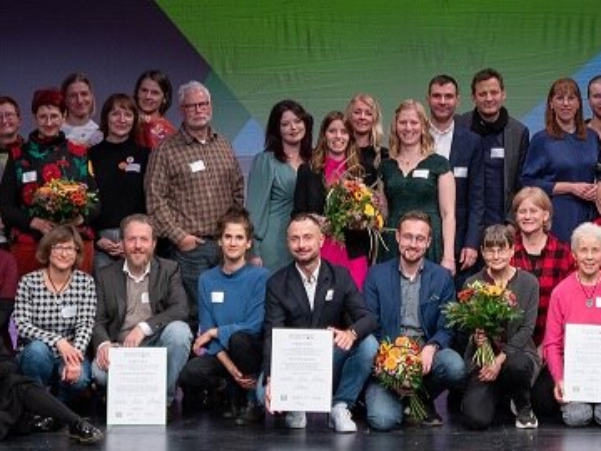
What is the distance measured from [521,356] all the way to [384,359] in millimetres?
600

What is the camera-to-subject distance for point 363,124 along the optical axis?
8.87 metres

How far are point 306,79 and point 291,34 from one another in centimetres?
27

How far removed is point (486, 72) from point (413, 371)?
181 cm

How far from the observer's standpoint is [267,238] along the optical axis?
8.96m

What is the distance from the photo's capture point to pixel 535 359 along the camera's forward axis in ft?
26.9

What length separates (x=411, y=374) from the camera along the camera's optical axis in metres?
7.99

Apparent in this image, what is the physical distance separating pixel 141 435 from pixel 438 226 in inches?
71.9

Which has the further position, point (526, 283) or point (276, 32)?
point (276, 32)

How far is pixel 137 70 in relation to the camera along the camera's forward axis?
1085cm

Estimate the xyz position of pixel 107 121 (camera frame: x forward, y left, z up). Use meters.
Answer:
(9.14, 0.91, 0.50)

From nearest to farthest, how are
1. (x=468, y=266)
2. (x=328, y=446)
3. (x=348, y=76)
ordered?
(x=328, y=446)
(x=468, y=266)
(x=348, y=76)

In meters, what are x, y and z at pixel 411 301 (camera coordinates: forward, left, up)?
(8.32, -0.48, -0.33)

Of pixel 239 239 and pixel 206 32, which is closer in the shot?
pixel 239 239

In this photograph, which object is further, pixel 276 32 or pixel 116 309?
pixel 276 32

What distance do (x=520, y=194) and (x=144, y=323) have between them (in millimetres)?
1748

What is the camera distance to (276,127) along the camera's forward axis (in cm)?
892

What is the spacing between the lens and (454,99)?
902 cm

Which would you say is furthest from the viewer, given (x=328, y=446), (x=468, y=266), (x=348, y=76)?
(x=348, y=76)

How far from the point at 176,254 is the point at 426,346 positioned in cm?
144

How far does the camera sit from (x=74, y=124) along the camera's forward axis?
9.62 metres

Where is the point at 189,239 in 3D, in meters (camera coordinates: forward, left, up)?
(8.85, 0.51, -0.07)

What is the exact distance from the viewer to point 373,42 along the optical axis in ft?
35.1
